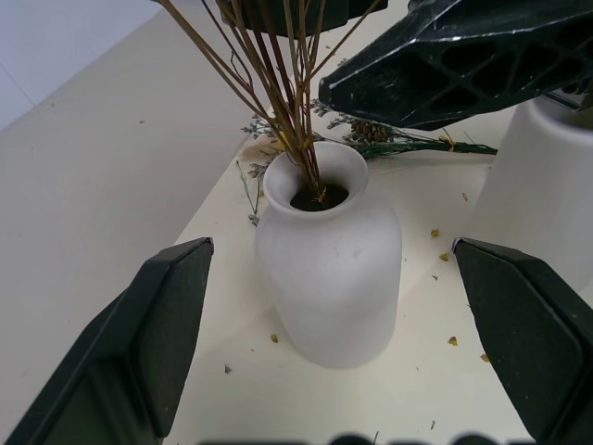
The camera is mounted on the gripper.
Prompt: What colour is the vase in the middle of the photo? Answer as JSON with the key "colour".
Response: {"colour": "white"}

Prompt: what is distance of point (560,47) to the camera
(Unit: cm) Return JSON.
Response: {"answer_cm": 8.1}

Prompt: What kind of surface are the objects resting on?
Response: They are resting on a smooth, pale surface scattered with small bits of debris.

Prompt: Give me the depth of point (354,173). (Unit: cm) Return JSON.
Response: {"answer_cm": 16.6}

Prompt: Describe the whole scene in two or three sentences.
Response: A white vase holding thin brown dried stems stands between the dark jaws of a gripper. Behind it lies a sprig of greenery with a small pine cone, and part of another white object is visible at the right. Small yellowish and dark crumbs are scattered around.

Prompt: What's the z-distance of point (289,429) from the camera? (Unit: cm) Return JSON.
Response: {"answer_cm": 22.6}

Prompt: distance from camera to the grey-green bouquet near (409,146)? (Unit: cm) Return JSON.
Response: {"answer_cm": 35.7}

